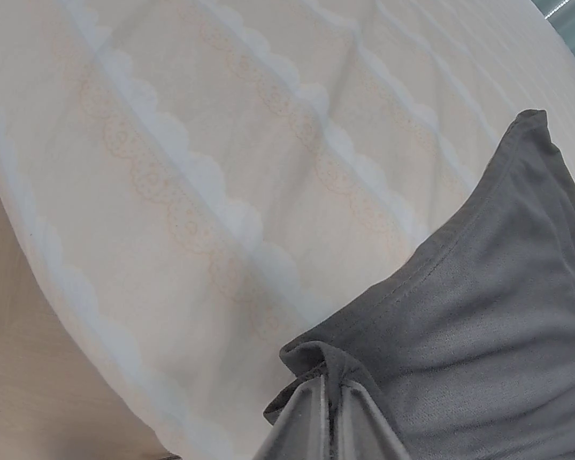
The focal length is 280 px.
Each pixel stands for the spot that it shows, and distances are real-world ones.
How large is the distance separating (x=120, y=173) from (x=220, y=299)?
7.3 centimetres

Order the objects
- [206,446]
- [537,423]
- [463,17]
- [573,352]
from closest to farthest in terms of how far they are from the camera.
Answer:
[206,446] → [537,423] → [573,352] → [463,17]

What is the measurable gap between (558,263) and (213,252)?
0.273m

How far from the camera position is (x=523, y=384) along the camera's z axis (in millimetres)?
137

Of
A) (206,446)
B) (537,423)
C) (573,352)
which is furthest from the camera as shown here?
(573,352)

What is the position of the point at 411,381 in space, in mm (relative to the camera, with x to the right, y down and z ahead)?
(63, 80, 124)

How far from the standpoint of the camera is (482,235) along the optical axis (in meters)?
0.156

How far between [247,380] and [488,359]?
149 mm

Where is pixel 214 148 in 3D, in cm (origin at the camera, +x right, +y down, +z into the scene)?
(-3.5, -3.9, 13.2)

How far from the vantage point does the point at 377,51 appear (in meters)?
0.187

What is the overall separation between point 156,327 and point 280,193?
0.270 feet

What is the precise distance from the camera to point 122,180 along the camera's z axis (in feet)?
0.388

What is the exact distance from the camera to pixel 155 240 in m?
0.116

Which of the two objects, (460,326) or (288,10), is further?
(288,10)

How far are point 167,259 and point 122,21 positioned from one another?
0.150m

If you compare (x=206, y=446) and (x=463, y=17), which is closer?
(x=206, y=446)

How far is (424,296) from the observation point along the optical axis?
0.133 meters

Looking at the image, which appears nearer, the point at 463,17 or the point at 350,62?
the point at 350,62

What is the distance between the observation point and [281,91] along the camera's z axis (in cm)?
15.0

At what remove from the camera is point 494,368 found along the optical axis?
0.137 m

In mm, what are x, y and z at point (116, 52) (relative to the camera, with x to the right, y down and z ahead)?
(-99, -99, 131)

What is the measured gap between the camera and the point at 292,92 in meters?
0.152

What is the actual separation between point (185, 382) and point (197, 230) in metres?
0.066
